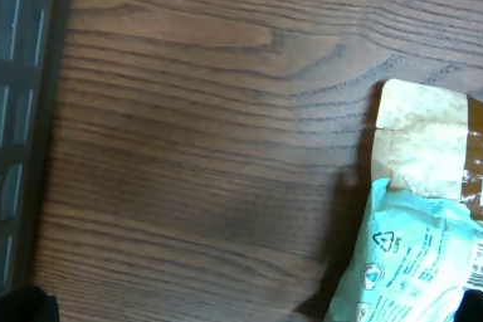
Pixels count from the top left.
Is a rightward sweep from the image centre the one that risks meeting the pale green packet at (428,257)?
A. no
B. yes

B

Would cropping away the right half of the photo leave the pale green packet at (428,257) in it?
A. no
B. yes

A

